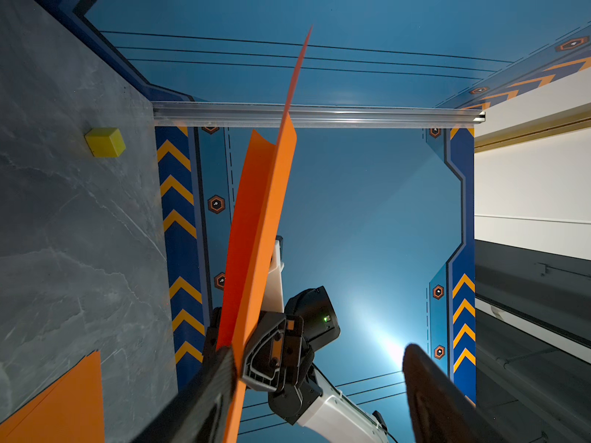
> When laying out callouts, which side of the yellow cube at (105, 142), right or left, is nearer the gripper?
Right.
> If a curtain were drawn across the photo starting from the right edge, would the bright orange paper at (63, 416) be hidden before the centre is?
No.
